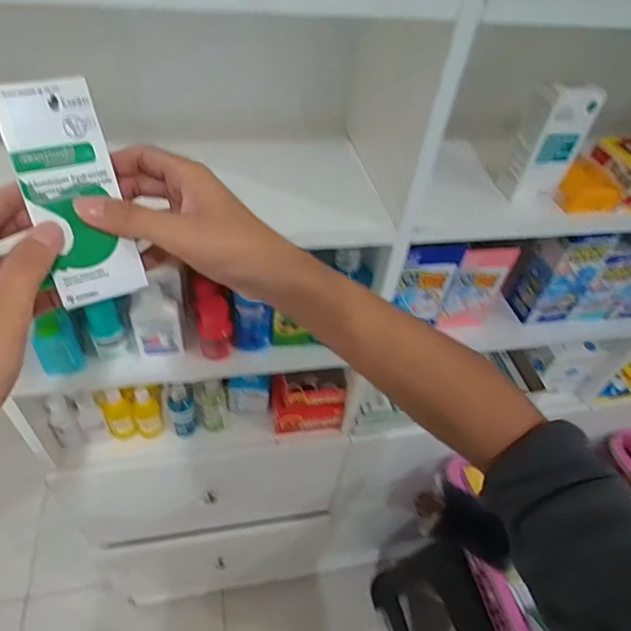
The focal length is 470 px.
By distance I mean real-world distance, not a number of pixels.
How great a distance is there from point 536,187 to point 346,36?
0.300 m

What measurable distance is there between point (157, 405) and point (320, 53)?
582mm

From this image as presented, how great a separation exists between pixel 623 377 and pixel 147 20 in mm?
1043

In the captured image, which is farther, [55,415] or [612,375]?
[612,375]

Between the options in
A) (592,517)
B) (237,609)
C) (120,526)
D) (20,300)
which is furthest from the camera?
(237,609)

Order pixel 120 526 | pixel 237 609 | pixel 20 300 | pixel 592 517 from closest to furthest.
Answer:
pixel 20 300, pixel 592 517, pixel 120 526, pixel 237 609

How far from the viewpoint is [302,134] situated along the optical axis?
70.8 cm

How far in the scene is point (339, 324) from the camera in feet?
0.939

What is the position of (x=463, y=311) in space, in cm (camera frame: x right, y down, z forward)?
(22.1, -0.5, 71.8)

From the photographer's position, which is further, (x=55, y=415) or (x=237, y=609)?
(x=237, y=609)

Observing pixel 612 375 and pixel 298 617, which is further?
pixel 298 617

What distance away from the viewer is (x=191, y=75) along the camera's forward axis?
72.5 cm

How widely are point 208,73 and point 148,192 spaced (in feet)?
1.685

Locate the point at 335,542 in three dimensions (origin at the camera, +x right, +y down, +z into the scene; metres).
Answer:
(0.056, 0.634, 1.297)

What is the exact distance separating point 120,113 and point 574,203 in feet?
2.227

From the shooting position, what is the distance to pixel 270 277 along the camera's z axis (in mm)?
265

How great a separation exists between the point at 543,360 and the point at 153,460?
722 millimetres

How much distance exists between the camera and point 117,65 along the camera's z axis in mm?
724

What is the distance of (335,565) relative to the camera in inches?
50.32

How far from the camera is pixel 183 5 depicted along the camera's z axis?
72.0 cm

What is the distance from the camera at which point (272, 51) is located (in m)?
0.672

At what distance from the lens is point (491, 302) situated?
720mm

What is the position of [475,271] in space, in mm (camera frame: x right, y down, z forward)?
(221, -59, 665)
